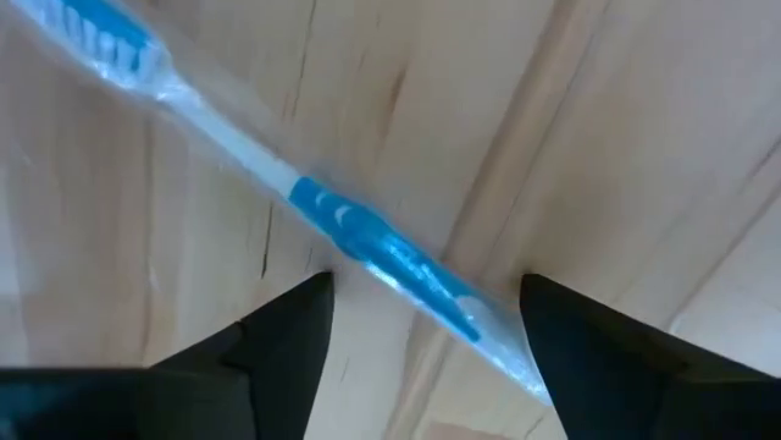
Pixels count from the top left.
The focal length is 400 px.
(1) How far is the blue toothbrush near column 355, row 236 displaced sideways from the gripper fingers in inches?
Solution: left by 0.8 in
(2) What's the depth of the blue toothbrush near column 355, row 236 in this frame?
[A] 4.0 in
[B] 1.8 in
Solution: A
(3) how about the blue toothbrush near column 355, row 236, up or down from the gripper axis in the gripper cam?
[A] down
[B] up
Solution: B
